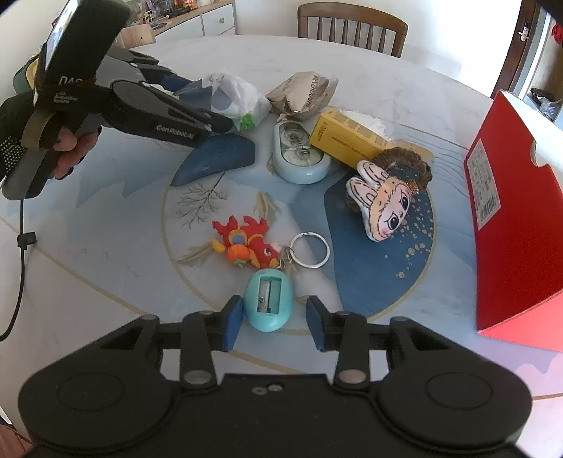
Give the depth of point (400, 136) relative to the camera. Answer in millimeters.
264
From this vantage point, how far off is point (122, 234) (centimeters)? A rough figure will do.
21
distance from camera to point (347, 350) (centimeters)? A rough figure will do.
7
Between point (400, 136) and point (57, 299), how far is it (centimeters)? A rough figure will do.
40
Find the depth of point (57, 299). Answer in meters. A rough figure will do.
0.17
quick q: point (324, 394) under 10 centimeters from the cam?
Yes
